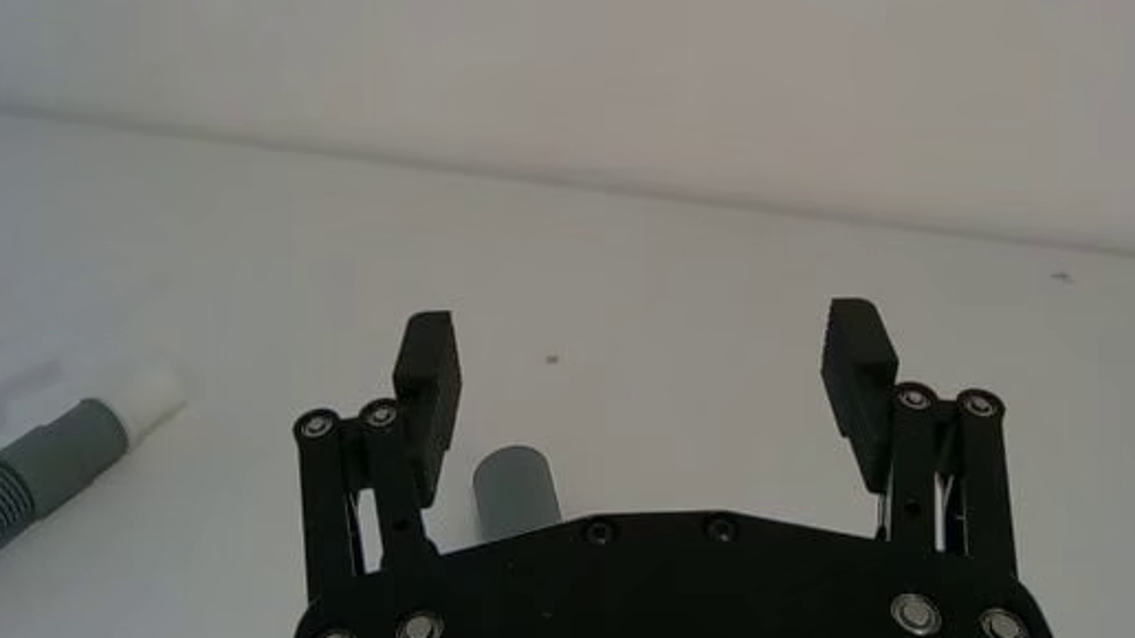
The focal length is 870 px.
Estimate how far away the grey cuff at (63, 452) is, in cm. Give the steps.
Actual size ≈ 2.7 cm
Edges: (43, 425), (87, 485)
Size in pixels = √((87 - 43)² + (485 - 425)²) = 74 px
Depth = focal length · actual size / size in pixels = 870 · 2.7 / 74 = 31.7 cm
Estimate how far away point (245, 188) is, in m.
0.495
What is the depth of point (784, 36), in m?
0.420
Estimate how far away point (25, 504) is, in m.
0.279
